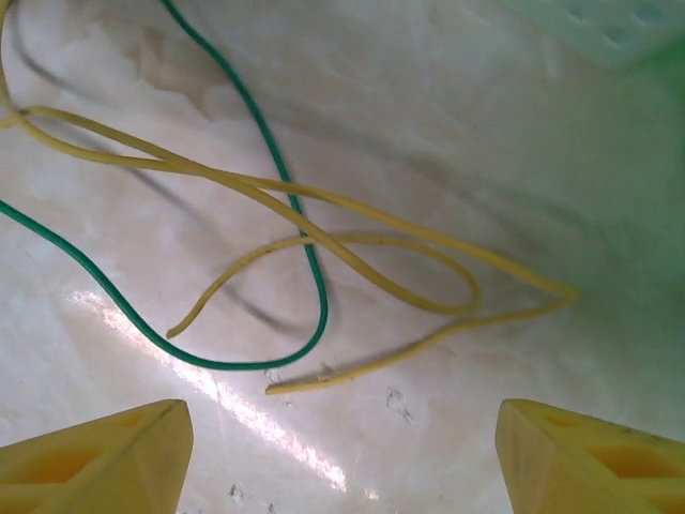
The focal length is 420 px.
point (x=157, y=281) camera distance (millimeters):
172
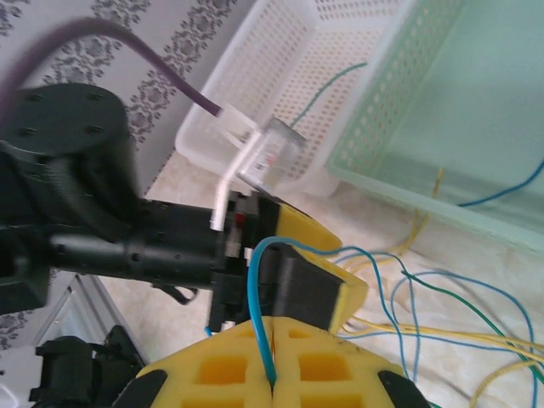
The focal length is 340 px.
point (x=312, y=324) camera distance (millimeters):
188
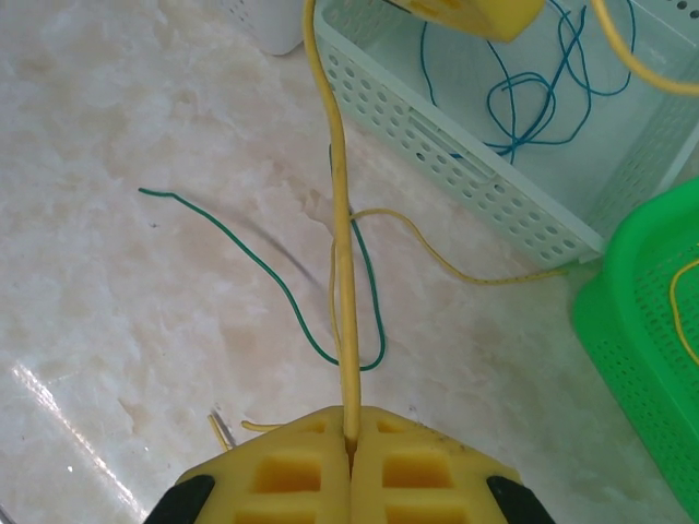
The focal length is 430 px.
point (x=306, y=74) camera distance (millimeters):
361
